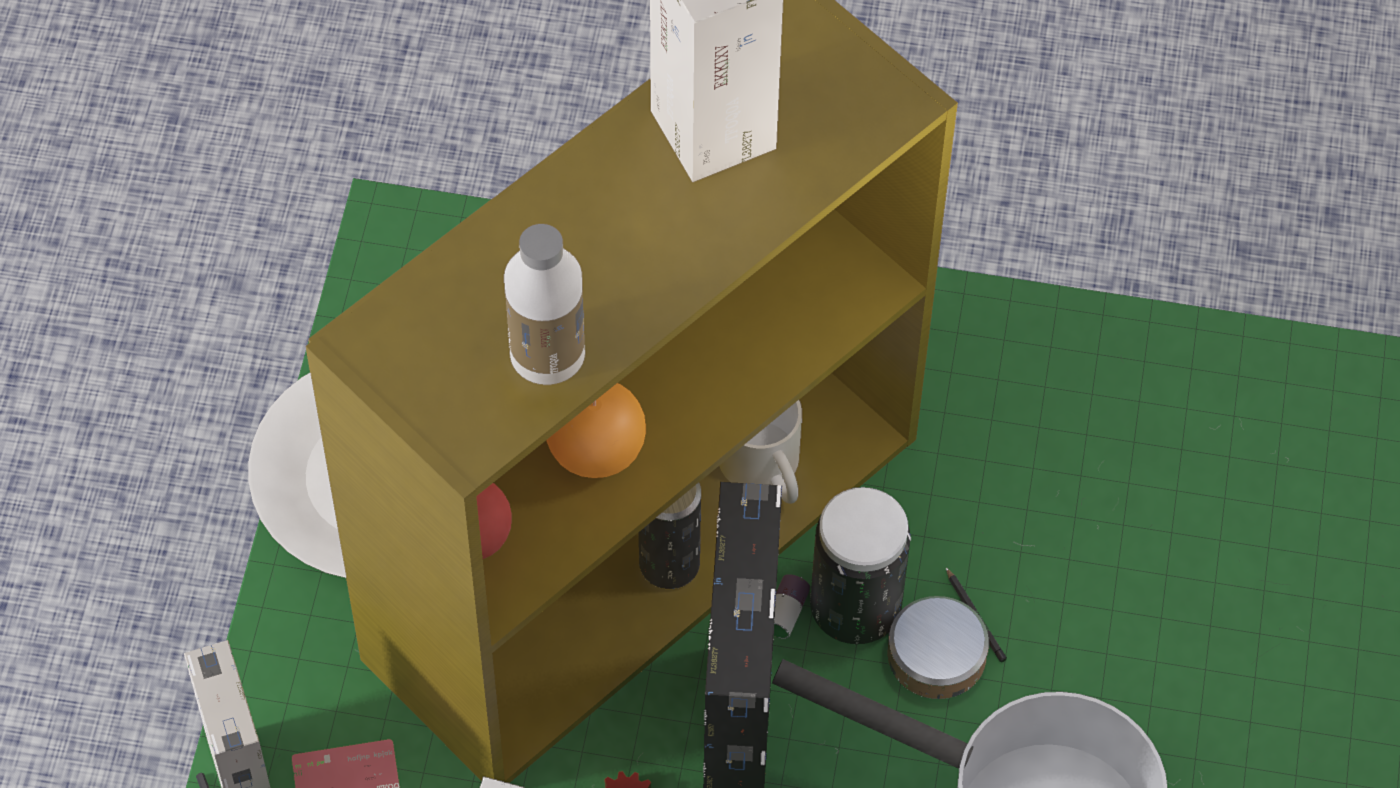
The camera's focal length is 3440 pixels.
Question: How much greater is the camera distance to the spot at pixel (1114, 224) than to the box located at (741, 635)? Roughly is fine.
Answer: ~1.3 meters

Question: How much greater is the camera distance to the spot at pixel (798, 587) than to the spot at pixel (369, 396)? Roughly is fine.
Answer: ~0.5 meters

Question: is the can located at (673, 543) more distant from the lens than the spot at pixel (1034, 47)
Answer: No

